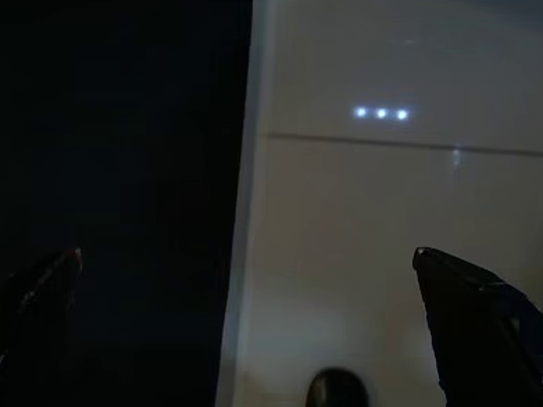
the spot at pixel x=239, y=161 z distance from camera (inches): 27
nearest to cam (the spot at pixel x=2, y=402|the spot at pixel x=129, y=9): spot at pixel x=2, y=402
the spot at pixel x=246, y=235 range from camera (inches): 26
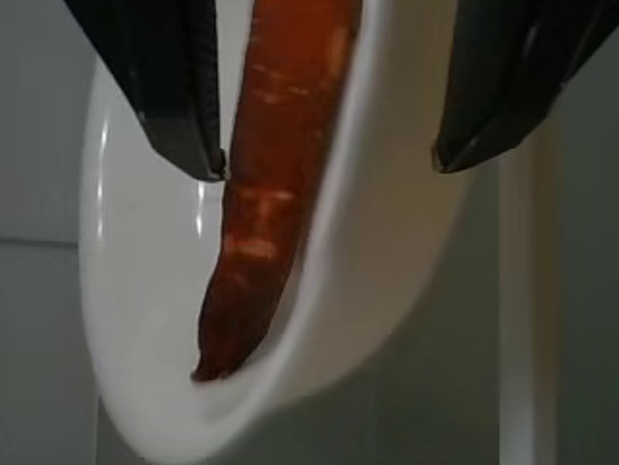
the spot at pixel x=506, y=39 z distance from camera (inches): 3
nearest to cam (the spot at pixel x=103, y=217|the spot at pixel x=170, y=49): spot at pixel x=170, y=49
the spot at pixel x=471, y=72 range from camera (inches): 4
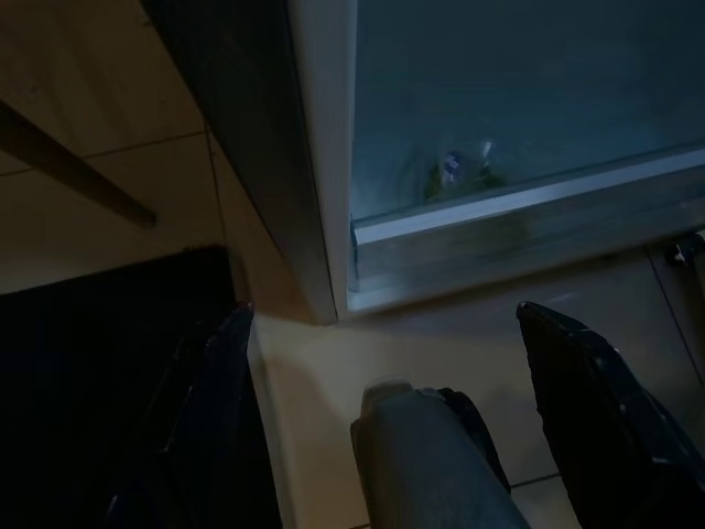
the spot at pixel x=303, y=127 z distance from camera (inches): 4
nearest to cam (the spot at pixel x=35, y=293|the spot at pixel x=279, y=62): spot at pixel x=279, y=62
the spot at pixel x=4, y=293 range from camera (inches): 23
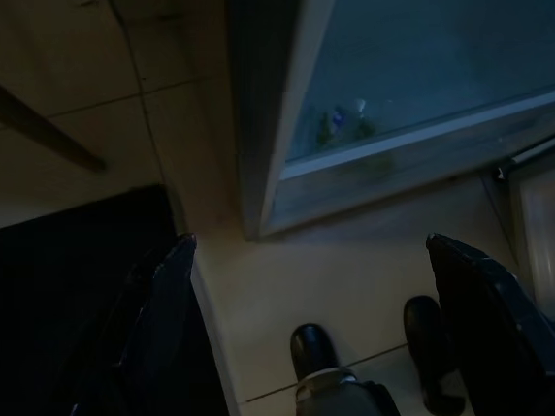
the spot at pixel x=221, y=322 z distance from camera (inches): 26
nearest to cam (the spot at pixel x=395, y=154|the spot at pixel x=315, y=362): spot at pixel x=395, y=154
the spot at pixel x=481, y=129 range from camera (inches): 19
